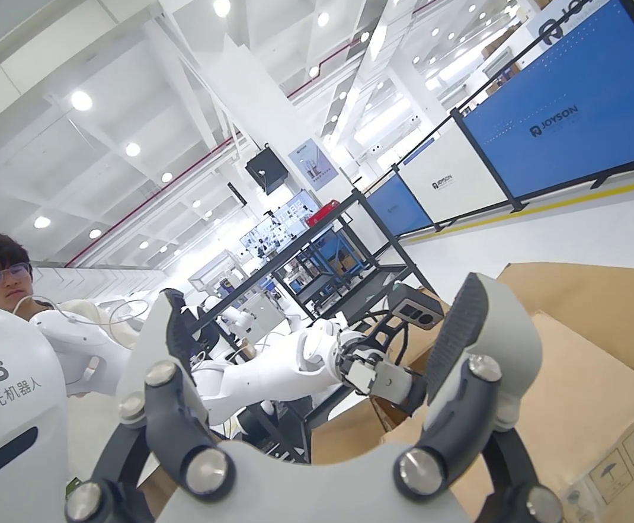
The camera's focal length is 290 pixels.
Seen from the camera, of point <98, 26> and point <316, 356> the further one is point <98, 26>.
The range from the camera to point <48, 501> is 30.6 cm.
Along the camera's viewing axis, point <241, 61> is 365.4 cm out.
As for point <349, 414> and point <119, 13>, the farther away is point <119, 13>.
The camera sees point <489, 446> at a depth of 7.5 cm.
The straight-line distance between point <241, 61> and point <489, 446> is 454.2 cm.
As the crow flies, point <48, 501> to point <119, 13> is 444.5 cm.
